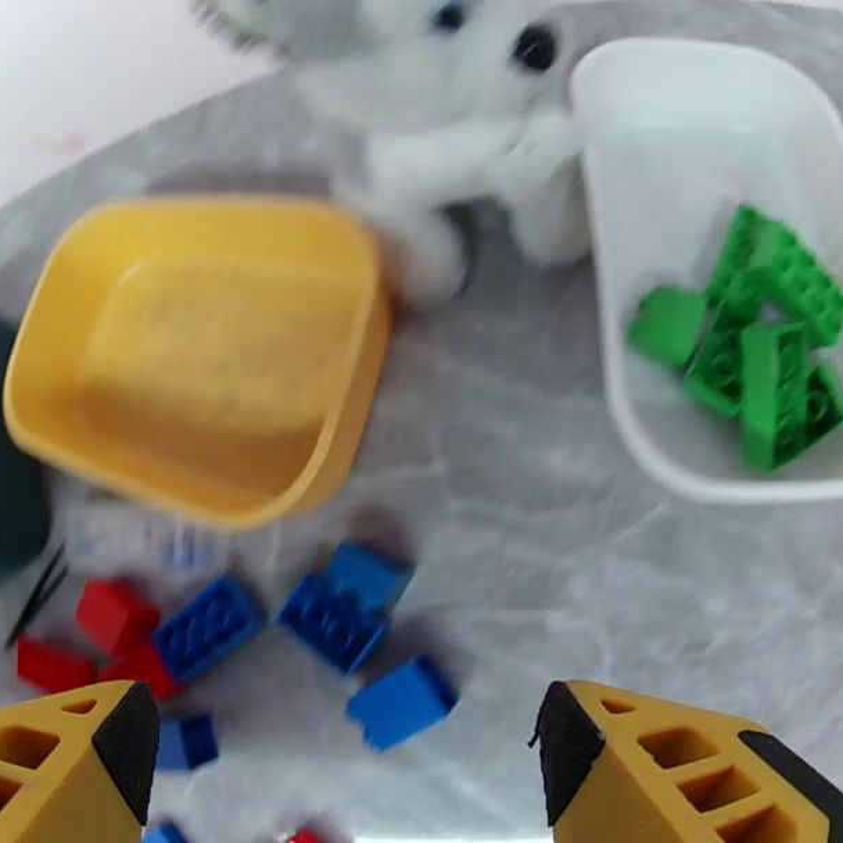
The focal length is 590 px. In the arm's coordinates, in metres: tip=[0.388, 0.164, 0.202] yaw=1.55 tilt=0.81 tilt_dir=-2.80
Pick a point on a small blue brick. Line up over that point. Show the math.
Small blue brick: at (411, 698)
Going straight down, the gripper lands at: (491, 624)
Offset right in the picture ≈ -0.032 m
Offset up in the picture ≈ -0.031 m
Picture right, in the arm's axes = (cos(yaw), sin(yaw)) = (cos(1.55), sin(1.55)) = (0.021, 1.000)
Picture up, in the arm's axes = (-sin(yaw), cos(yaw)) = (-1.000, 0.021)
Move = offset right × picture right + offset up × picture up = -0.032 × (0.021, 1.000) + (-0.031) × (-1.000, 0.021) = (0.030, -0.033) m
New position = tip + move = (0.388, 0.164) + (0.030, -0.033) = (0.418, 0.131) m
Length of the move = √(0.030² + (-0.033)²) = 0.045 m
Lined up before moving (within 0.02 m)? 0.045 ≥ 0.02, so no
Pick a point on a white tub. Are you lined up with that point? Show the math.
White tub: at (700, 126)
Going straight down, the gripper lands at: (491, 624)
Offset right in the picture ≈ 0.165 m
Offset up in the picture ≈ 0.267 m
Picture right, in the arm's axes = (cos(yaw), sin(yaw)) = (cos(1.55), sin(1.55)) = (0.021, 1.000)
Picture up, in the arm's axes = (-sin(yaw), cos(yaw)) = (-1.000, 0.021)
Move = offset right × picture right + offset up × picture up = 0.165 × (0.021, 1.000) + 0.267 × (-1.000, 0.021) = (-0.264, 0.171) m
New position = tip + move = (0.388, 0.164) + (-0.264, 0.171) = (0.124, 0.335) m
Length of the move = √((-0.264)² + 0.171²) = 0.315 m
Lined up (within 0.02 m)? 0.315 ≥ 0.02, so no
